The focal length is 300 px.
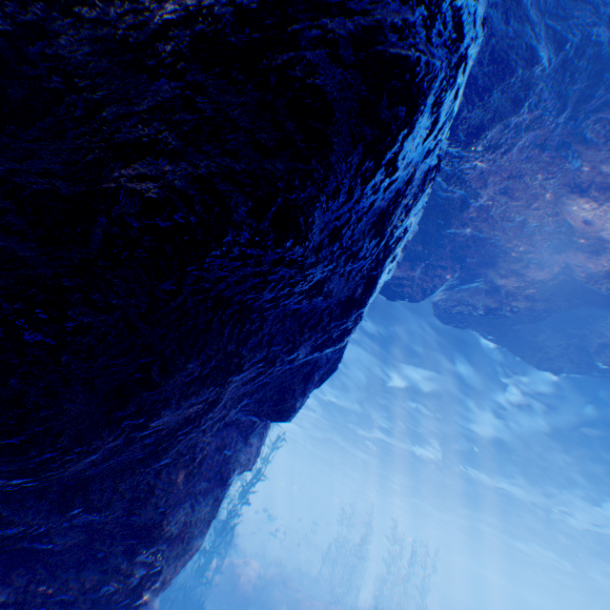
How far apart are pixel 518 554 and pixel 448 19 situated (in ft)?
167

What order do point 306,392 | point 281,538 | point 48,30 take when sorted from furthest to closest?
point 281,538 > point 306,392 > point 48,30

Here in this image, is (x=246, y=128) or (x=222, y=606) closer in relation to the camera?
(x=246, y=128)

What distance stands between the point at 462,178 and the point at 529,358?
7127 mm

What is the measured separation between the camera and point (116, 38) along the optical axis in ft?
3.90

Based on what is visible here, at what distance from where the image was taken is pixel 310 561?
1361 inches

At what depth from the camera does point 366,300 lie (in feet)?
9.48

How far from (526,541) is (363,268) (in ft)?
137

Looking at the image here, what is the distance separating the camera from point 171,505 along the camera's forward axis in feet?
9.84

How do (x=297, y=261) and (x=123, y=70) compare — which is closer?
(x=123, y=70)

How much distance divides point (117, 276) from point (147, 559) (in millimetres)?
3344

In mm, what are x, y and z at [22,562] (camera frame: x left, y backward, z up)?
(2434, -2627, -2221)

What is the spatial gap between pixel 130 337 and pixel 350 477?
172 ft

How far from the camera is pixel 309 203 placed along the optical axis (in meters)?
1.46

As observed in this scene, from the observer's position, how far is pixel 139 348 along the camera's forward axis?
1.62 m

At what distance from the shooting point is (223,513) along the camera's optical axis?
36812 millimetres

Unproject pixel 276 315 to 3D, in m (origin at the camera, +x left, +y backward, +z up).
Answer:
(0.21, -2.29, -0.08)

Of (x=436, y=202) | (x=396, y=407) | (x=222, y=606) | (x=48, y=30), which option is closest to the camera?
(x=48, y=30)

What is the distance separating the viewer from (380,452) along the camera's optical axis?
29250 millimetres

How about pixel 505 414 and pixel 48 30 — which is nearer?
pixel 48 30

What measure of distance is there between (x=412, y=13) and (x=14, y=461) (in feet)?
9.51

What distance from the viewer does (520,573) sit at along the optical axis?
4284 cm

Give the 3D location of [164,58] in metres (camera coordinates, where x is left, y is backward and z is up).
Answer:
(0.55, -1.19, 0.96)
